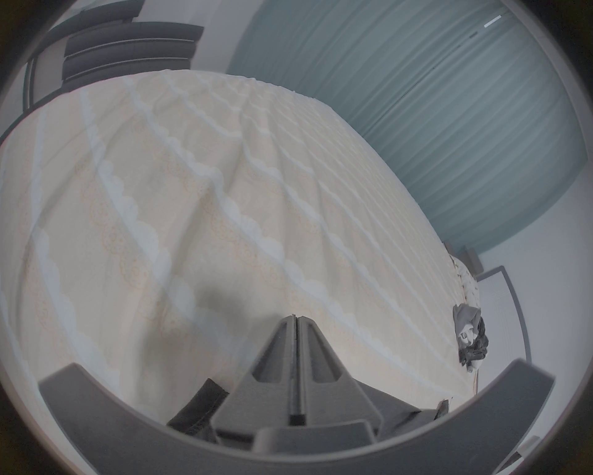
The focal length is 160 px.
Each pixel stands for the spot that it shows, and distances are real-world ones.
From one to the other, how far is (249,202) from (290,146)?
0.542ft

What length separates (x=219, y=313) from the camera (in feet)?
0.311

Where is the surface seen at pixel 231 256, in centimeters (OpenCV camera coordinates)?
(-5.0, 1.5, 11.8)

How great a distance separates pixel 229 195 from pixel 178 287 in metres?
0.091

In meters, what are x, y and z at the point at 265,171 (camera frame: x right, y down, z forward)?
(-0.037, -0.079, 0.184)

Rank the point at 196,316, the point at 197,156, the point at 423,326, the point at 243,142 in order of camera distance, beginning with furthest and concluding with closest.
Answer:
the point at 423,326
the point at 243,142
the point at 197,156
the point at 196,316

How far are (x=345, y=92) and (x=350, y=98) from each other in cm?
7.5

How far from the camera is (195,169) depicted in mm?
132

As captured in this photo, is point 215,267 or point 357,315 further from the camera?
point 357,315

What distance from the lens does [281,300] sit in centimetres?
12.4

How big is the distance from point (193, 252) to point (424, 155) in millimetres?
1637

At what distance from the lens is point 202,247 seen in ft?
0.352

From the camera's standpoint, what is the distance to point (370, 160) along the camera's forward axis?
0.621 metres

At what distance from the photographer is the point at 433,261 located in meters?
0.508

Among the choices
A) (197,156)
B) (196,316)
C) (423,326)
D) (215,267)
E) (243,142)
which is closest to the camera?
(196,316)

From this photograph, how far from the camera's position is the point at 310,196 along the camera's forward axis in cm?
21.0

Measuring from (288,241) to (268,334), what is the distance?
3.33 inches

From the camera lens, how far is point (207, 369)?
0.242ft

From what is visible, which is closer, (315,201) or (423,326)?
(315,201)

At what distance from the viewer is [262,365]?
5.4 centimetres

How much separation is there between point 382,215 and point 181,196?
37.8 cm

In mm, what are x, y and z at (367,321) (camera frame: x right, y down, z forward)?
(84, 99, 168)

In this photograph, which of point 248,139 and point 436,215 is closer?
point 248,139
